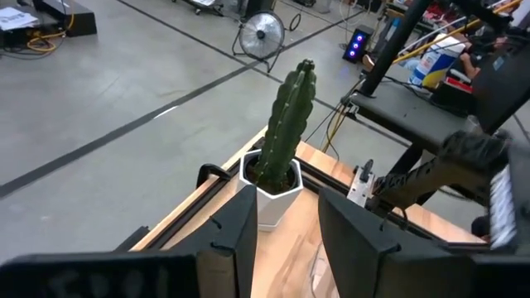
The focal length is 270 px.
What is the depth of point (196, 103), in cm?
236.3
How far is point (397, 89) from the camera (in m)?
1.060
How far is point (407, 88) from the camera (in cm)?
109.8
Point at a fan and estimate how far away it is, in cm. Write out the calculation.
Pixel: (260, 36)
Edge pixels: (239, 26), (281, 48)
Span in pixels = sqrt((281 - 239)^2 + (48 - 26)^2) = 47 px
True span ≈ 53.4 cm
Distance from the camera = focal length * true span / span in pixels = 270 * 53.4 / 47 = 306.8 cm
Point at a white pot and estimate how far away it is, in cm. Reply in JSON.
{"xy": [273, 203], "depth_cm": 52.1}
